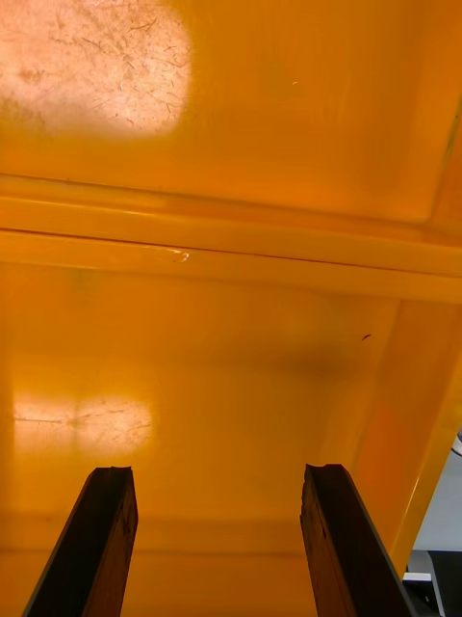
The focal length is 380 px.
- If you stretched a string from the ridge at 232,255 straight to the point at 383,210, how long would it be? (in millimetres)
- My estimate is 123 mm.
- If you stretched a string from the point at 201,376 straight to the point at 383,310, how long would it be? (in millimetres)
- My estimate is 139 mm.
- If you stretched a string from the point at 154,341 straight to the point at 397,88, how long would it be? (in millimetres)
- My estimate is 221 mm.
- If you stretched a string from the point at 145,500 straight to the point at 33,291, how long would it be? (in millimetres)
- My estimate is 194 mm.
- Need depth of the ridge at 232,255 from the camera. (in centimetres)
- It's roughly 18.5 cm from the lens.
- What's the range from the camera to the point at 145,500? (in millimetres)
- Estimated at 312 mm.
